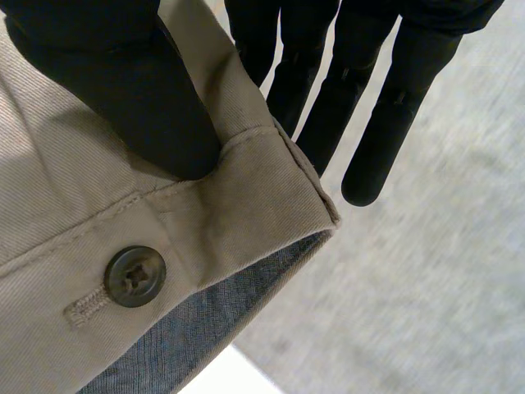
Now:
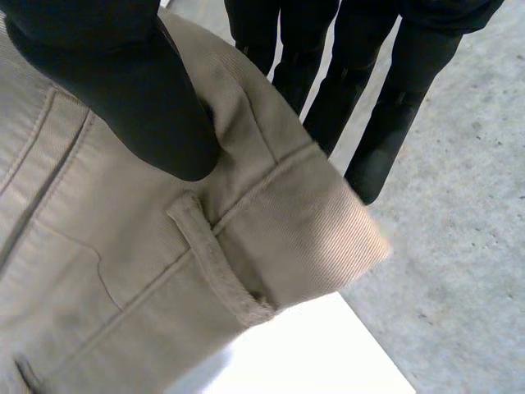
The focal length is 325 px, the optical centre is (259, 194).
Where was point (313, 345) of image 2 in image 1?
out of view
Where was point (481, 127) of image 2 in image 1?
[382, 205]
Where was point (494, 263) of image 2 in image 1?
[432, 335]
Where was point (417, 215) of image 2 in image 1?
[350, 300]
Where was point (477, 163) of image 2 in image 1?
[388, 239]
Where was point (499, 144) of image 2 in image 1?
[402, 218]
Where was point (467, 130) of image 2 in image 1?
[371, 209]
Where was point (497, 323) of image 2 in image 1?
out of view
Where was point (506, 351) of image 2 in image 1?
out of view
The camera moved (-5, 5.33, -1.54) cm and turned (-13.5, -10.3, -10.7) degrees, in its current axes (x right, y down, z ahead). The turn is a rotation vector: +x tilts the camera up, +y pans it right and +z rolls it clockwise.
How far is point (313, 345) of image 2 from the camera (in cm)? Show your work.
Same point in image 1: out of view, so can't triangulate
Depth ≈ 49.4 cm
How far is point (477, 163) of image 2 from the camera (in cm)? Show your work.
Same point in image 1: (388, 239)
Lens distortion: small
Corrected for the turn = (388, 239) rotated by (13.5, 10.3, 10.7) degrees = (455, 194)
Disparity in y = 194 - 163 = 31 px
Pixels from centre = 194 - 194 = 0 px
Depth = (focal length * move down - pixels from centre * move ahead) / disparity = (325 * 5.33 - 0 * (-1.54)) / 31 = (1732.25 - 0) / 31 = 1732.25 / 31 = 55.9 cm
